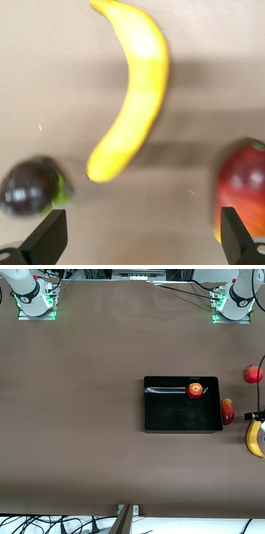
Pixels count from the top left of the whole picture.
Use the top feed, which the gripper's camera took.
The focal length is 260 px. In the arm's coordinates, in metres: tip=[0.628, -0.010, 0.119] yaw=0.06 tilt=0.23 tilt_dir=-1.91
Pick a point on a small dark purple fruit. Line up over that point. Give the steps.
Small dark purple fruit: pixel (30, 186)
Where the gripper would land: (162, 137)
Offset right in the picture ≈ -0.133 m
Offset up in the picture ≈ -0.038 m
Picture right, in the arm's axes = (cos(yaw), sin(yaw)) = (cos(0.06), sin(0.06)) = (0.998, 0.060)
Picture up, in the arm's axes = (-sin(yaw), cos(yaw)) = (-0.060, 0.998)
Move = offset right * picture right + offset up * picture up = -0.133 * (0.998, 0.060) + (-0.038) * (-0.060, 0.998) = (-0.130, -0.046) m
New position = tip + move = (0.628, -0.010) + (-0.130, -0.046) = (0.498, -0.056) m
Distance to move = sqrt((-0.130)^2 + (-0.046)^2) = 0.138 m
Lined up already (within 0.02 m)? 0.138 >= 0.02, so no
